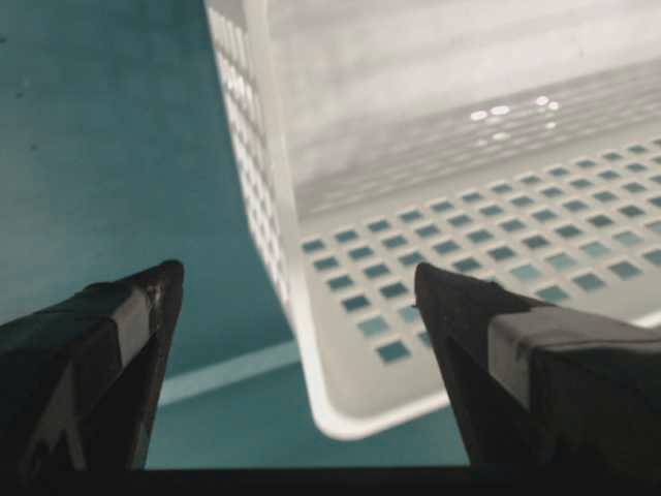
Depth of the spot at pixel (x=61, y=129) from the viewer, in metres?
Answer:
0.25 metres
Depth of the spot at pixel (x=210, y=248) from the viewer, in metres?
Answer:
0.29 metres
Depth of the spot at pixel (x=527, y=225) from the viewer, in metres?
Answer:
0.27 metres
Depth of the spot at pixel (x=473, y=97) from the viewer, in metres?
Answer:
0.30 metres
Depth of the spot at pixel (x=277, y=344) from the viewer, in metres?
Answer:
0.32 metres
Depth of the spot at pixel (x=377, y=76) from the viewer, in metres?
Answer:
0.28 metres
